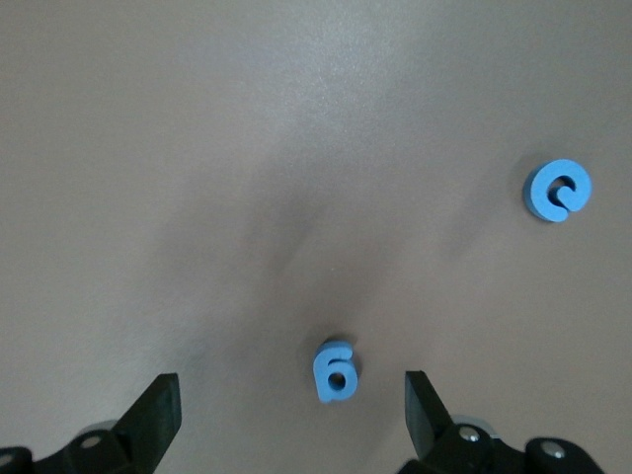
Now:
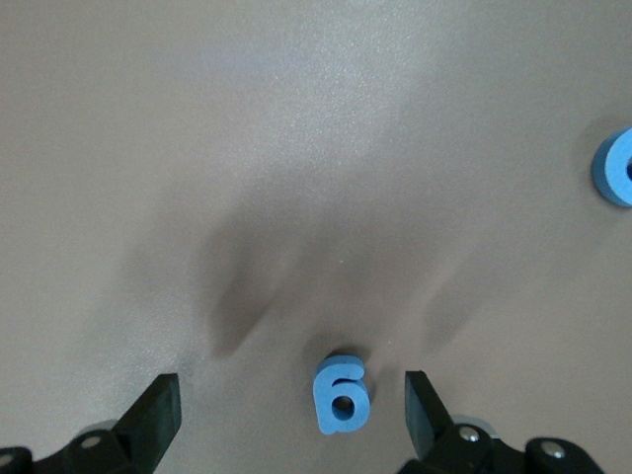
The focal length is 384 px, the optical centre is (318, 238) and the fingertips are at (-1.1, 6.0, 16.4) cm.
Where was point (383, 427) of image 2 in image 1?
[368, 395]
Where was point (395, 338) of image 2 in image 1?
[376, 327]
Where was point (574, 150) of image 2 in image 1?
[509, 179]
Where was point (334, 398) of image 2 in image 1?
[329, 374]
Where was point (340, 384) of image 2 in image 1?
[333, 363]
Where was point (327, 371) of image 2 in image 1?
[323, 354]
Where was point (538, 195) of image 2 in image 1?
[483, 213]
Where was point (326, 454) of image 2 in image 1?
[325, 418]
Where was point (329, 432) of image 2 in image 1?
[326, 400]
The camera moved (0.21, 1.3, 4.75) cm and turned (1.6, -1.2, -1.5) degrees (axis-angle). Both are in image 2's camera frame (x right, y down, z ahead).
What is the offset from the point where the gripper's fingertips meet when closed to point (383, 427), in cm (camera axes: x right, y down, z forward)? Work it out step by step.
In image 1: (368, 395)
Lens distortion: small
Without the rotation = (368, 395) rotated by (-1.6, 1.2, 1.5) degrees = (373, 410)
Shift in y = 410 - 427 = -17 px
Pixels from centre = 410 - 238 = 172 px
Depth = (focal length * move down - pixels from centre * move ahead) / shift = (384 * 1.3 - 172 * 4.75) / (-17) = (499.2 - 817) / (-17) = -317.8 / (-17) = 18.7 cm
Right of the camera = (x - centre x) * depth / focal length = (383 - 318) * 18.7 / 384 = 3.2 cm
Down from the camera = (y - centre y) * depth / focal length = (427 - 238) * 18.7 / 384 = 9.2 cm
Offset = (right, down, depth) - fingertips = (3.2, 9.2, 18.7) - (-1.1, 6.0, 16.4) = (4.3, 3.2, 2.3) cm
Would closing now pinch that exact spot? no
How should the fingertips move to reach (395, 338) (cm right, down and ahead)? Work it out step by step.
In image 1: (376, 327)
Lens distortion: small
Without the rotation = (376, 327) rotated by (-1.6, 1.2, 1.5) degrees = (382, 340)
Shift in x = 382 - 395 = -13 px
Pixels from centre = 382 - 318 = 64 px
Depth = (focal length * move right - pixels from centre * move ahead) / shift = (384 * 0.21 - 64 * 4.75) / (-13) = (80.64 - 304) / (-13) = -223.36 / (-13) = 17.2 cm
Right of the camera = (x - centre x) * depth / focal length = (395 - 318) * 17.2 / 384 = 3.4 cm
Down from the camera = (y - centre y) * depth / focal length = (338 - 238) * 17.2 / 384 = 4.5 cm
Offset = (right, down, depth) - fingertips = (3.4, 4.5, 17.2) - (-1.1, 6.0, 16.4) = (4.5, -1.5, 0.8) cm
Would closing now pinch that exact spot? maybe
